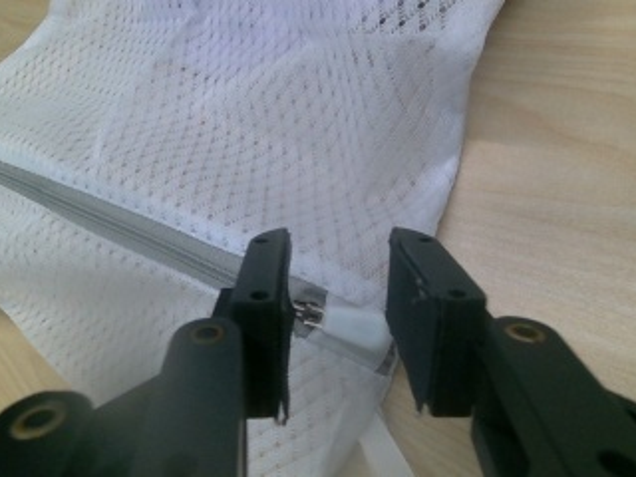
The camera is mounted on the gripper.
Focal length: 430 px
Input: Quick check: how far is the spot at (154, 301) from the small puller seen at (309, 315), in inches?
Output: 2.7
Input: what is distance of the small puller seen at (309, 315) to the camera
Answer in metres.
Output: 0.145
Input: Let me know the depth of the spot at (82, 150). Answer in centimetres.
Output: 21.0
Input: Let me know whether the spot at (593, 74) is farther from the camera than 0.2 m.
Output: No.
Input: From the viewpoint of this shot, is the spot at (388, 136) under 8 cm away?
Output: No.
